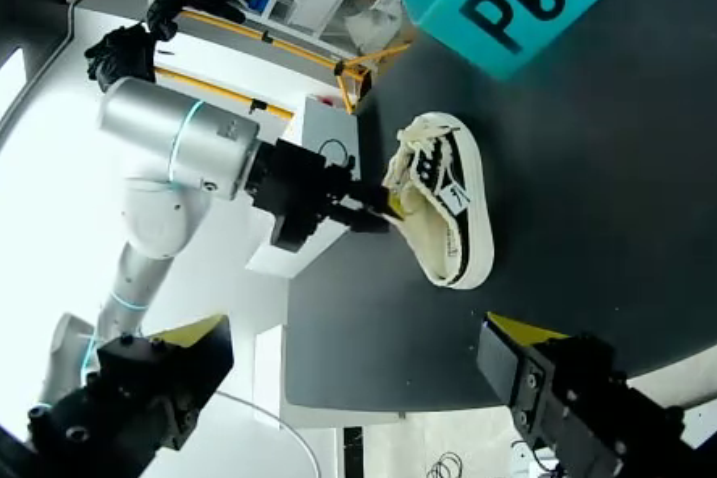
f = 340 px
Is the width of the shoe at (x=440, y=205) above 20 centimetres?

no

what is distance of the shoe at (x=440, y=205) to the camera
I need it in cm. A rough figure will do. Digits only.

36

